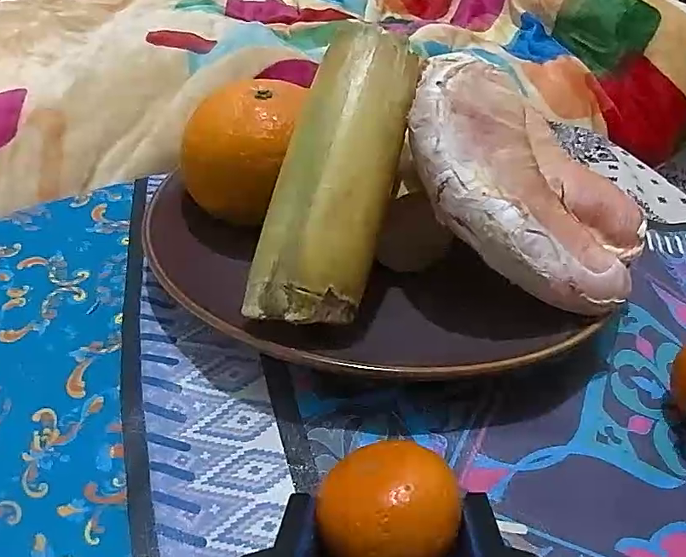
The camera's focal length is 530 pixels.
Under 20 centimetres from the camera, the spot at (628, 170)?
No.

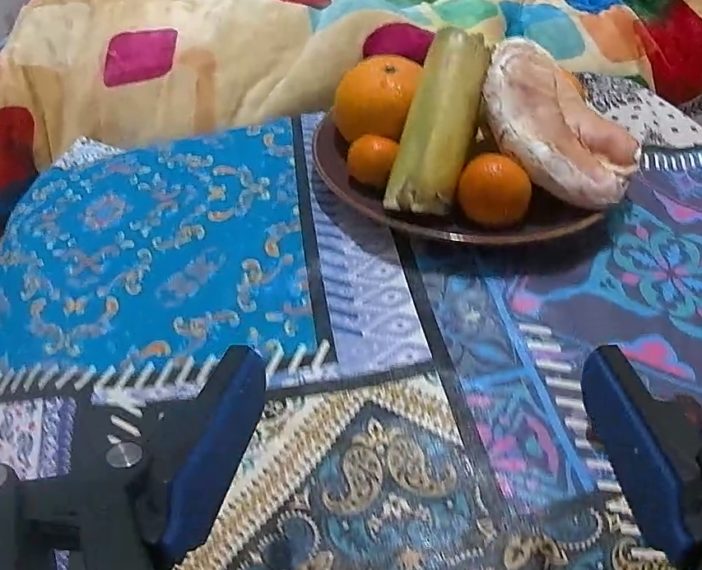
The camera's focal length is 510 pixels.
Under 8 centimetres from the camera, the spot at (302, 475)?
No.

